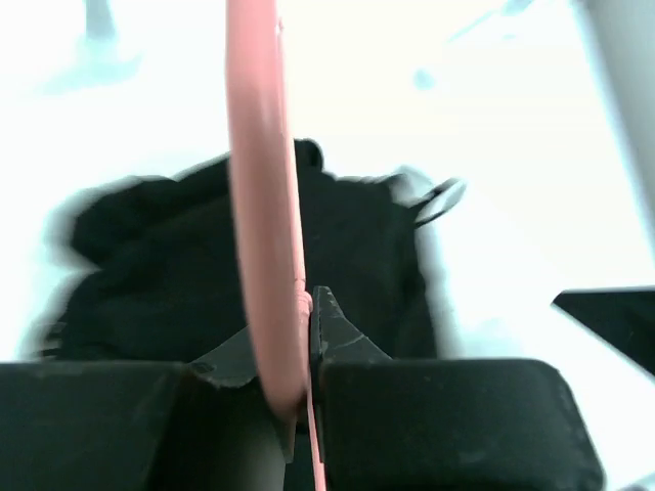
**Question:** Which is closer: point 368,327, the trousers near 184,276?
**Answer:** the trousers near 184,276

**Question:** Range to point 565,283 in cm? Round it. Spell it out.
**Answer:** fifty-two centimetres

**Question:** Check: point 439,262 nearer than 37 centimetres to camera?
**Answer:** no

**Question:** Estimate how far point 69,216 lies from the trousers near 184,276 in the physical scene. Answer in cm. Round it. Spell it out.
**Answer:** thirteen centimetres

